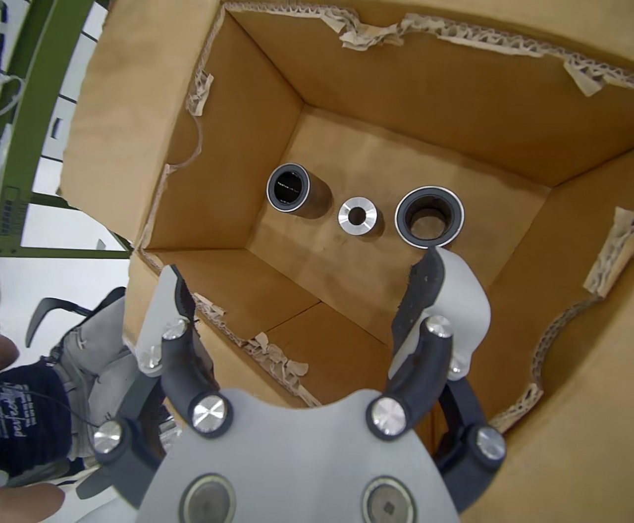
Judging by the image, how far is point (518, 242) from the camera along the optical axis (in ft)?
0.689

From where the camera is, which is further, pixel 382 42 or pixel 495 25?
pixel 382 42

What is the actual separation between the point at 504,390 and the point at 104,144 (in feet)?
1.168

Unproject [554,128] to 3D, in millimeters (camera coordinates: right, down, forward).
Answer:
(153, -76, 128)

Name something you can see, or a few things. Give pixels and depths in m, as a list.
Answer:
- tall dark cylinder [292,190]: 0.259 m
- wide dark sleeve [430,215]: 0.241 m
- small silver bushing [358,215]: 0.240 m

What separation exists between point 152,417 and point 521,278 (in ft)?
0.777

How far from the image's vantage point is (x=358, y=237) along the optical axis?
0.920 feet

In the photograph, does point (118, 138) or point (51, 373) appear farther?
point (51, 373)

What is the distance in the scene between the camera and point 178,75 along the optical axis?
7.29 inches

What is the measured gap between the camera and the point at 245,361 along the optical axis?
0.539ft

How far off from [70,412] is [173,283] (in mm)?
790

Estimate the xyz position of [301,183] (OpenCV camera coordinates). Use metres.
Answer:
(-0.007, -0.074, 0.253)

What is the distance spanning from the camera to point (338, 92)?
0.233m

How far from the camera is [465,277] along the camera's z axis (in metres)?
0.080

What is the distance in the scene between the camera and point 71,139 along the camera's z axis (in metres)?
0.216

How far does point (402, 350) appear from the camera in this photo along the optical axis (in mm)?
77

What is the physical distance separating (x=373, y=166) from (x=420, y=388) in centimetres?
25.5

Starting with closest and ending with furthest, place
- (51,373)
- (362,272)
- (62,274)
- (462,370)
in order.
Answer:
(462,370)
(362,272)
(51,373)
(62,274)
